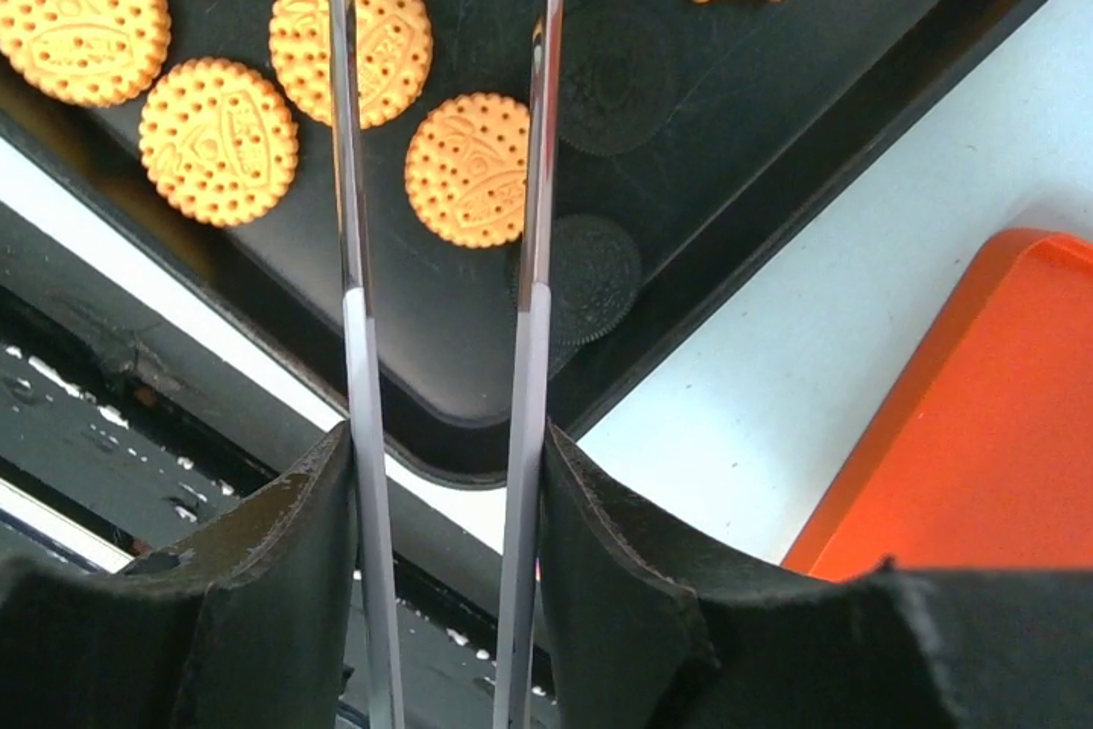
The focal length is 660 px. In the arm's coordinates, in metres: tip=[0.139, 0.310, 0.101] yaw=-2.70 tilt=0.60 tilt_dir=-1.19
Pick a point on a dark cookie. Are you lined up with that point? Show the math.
Dark cookie: at (594, 269)
Spot straight below the gripper: (438, 340)
Gap right in the picture ~ 0.051 m
Gap up in the picture ~ 0.027 m
Picture right, in the arm's axes = (cos(yaw), sin(yaw)) = (cos(-2.70), sin(-2.70)) = (-0.904, -0.427)
Picture up, in the arm's axes = (-sin(yaw), cos(yaw)) = (0.427, -0.904)
Move = gap right * picture right + gap up * picture up = 0.051 * (-0.904, -0.427) + 0.027 * (0.427, -0.904) = (-0.035, -0.046) m
Target = tip + move = (0.139, 0.310) + (-0.035, -0.046) = (0.104, 0.264) m
Length of the move = sqrt((-0.035)**2 + (-0.046)**2) = 0.058 m
Lined up (within 0.02 m)? 0.058 >= 0.02, so no
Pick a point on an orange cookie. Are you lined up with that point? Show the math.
Orange cookie: at (219, 129)
Spot straight below the gripper: (438, 340)
Gap right in the picture ~ -0.066 m
Gap up in the picture ~ 0.070 m
Picture right, in the arm's axes = (cos(yaw), sin(yaw)) = (cos(-2.70), sin(-2.70)) = (-0.904, -0.427)
Picture up, in the arm's axes = (-sin(yaw), cos(yaw)) = (0.427, -0.904)
Move = gap right * picture right + gap up * picture up = -0.066 * (-0.904, -0.427) + 0.070 * (0.427, -0.904) = (0.090, -0.035) m
Target = tip + move = (0.139, 0.310) + (0.090, -0.035) = (0.229, 0.275) m
Length of the move = sqrt(0.090**2 + (-0.035)**2) = 0.097 m
Lined up (within 0.02 m)? 0.097 >= 0.02, so no
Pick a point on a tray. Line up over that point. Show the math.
Tray: at (805, 76)
Spot straight below the gripper: (438, 340)
Gap right in the picture ~ 0.122 m
Gap up in the picture ~ 0.089 m
Picture right, in the arm's axes = (cos(yaw), sin(yaw)) = (cos(-2.70), sin(-2.70)) = (-0.904, -0.427)
Picture up, in the arm's axes = (-sin(yaw), cos(yaw)) = (0.427, -0.904)
Move = gap right * picture right + gap up * picture up = 0.122 * (-0.904, -0.427) + 0.089 * (0.427, -0.904) = (-0.072, -0.133) m
Target = tip + move = (0.139, 0.310) + (-0.072, -0.133) = (0.067, 0.177) m
Length of the move = sqrt((-0.072)**2 + (-0.133)**2) = 0.151 m
Lined up before the move (within 0.02 m)? 0.151 >= 0.02, so no
